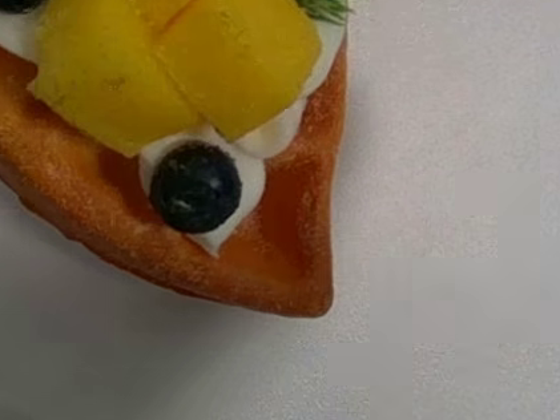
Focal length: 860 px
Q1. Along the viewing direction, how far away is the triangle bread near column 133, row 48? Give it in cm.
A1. 10.6 centimeters.

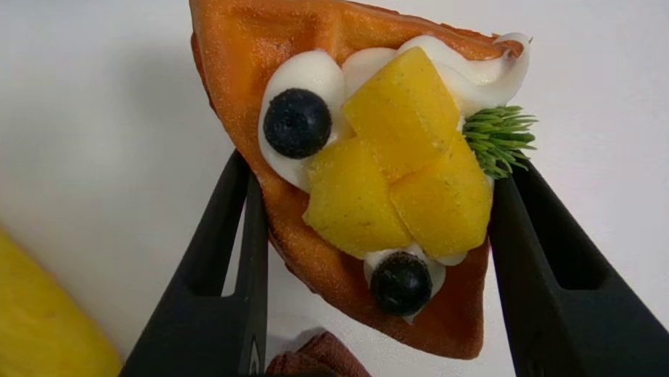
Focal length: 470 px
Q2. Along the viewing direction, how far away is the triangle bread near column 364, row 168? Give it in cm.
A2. 9.6 centimeters.

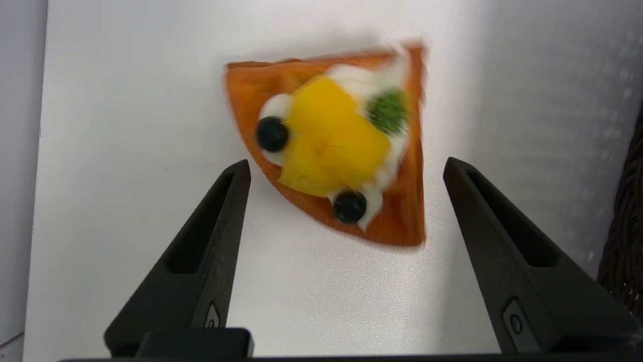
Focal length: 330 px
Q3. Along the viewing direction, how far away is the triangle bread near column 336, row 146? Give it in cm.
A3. 11.7 centimeters.

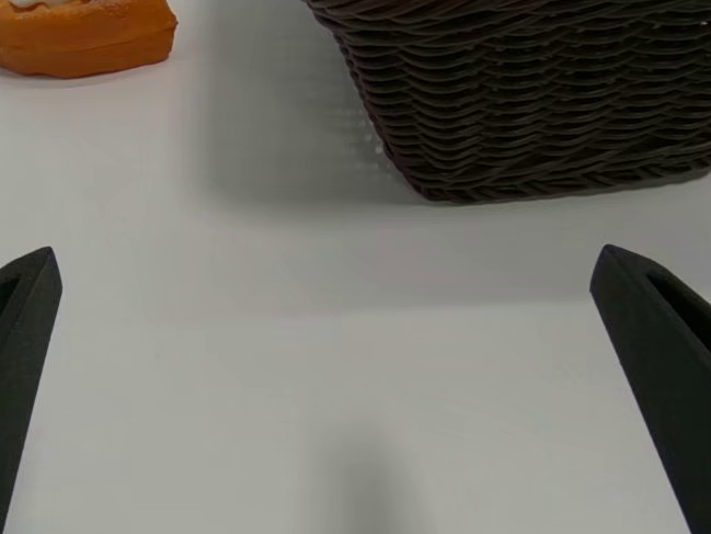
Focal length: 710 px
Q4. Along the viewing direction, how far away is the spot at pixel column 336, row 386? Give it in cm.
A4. 22.2 centimeters.

